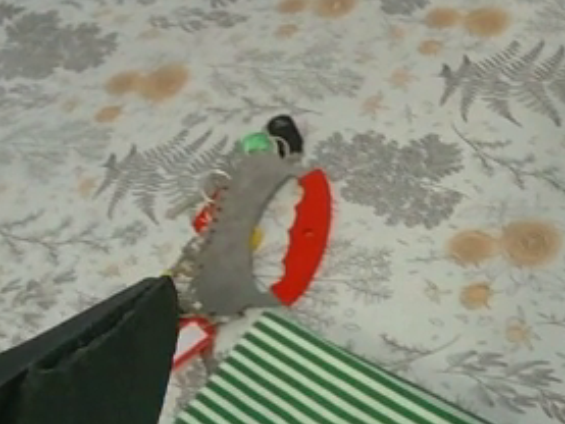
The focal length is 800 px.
Which has the larger depth value, pixel x=459, y=414 or pixel x=204, y=386?
pixel x=204, y=386

Range to pixel x=464, y=347, in cm? Number only.
49.6

Pixel x=480, y=351 or pixel x=394, y=157: which one is nearer the camera?
pixel x=480, y=351

Distance of pixel x=37, y=80 relative to pixel x=204, y=386, in cm? Number only.
39.3

How far is pixel x=394, y=157 to pixel x=459, y=414, in cm? Number only.
22.3

